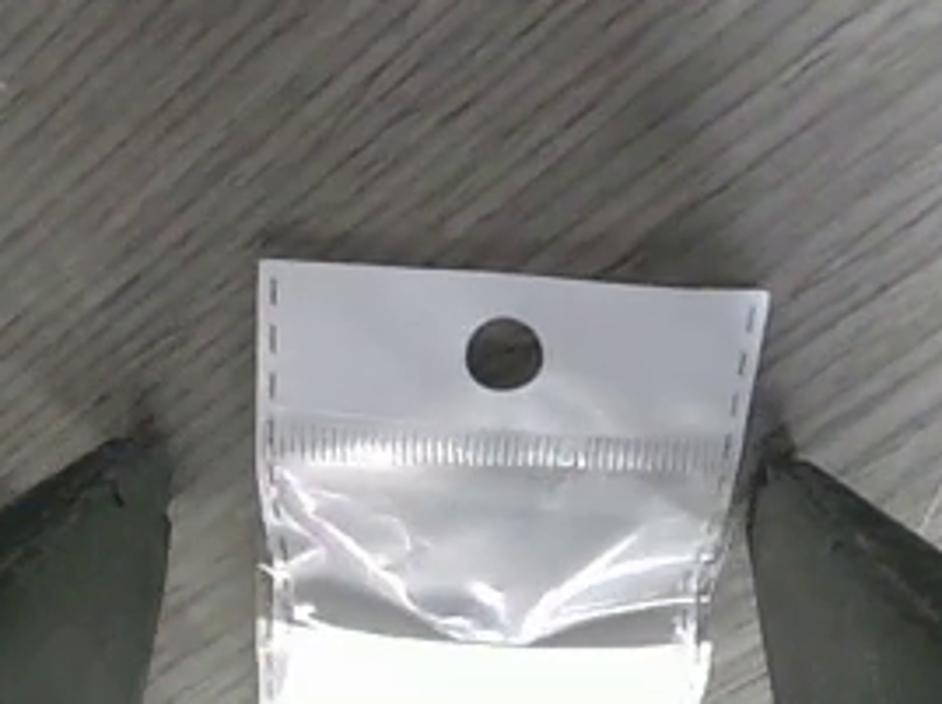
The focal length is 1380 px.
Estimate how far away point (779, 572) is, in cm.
13.6
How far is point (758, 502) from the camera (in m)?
0.145
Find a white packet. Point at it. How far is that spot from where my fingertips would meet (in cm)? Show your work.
Where the fingertips would meet: pixel (456, 490), depth: about 14.9 cm
White packet: pixel (495, 450), depth: about 14.9 cm
Ahead = object depth - fingertip depth = 14.9 - 14.9 = 0.0 cm
Right of the fingertips: about 0.4 cm
Down from the fingertips: about -0.4 cm
Total distance = sqrt(ahead^2 + right^2 + down^2) = sqrt(0.0^2 + 0.4^2 + (-0.4)^2) = 0.6 cm
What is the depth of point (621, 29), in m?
0.127
